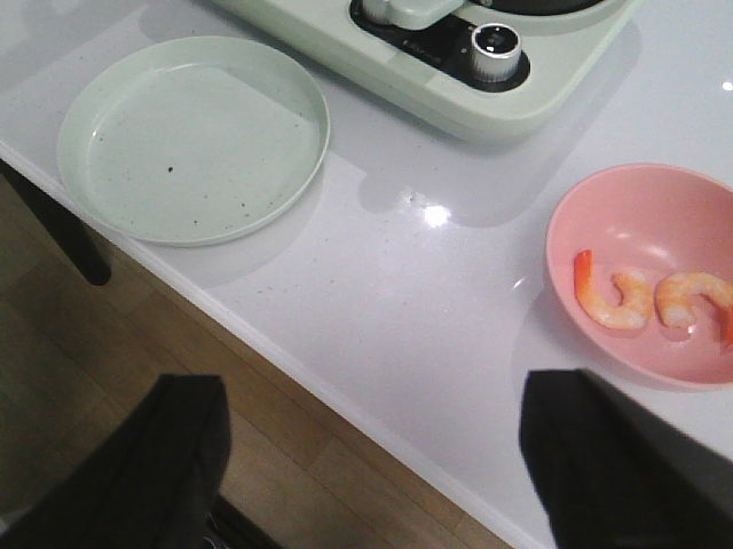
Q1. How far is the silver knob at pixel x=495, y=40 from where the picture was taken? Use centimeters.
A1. 35.0 cm.

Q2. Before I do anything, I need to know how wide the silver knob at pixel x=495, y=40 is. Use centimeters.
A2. 3.0 cm.

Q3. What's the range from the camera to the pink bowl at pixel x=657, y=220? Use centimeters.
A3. 34.6 cm.

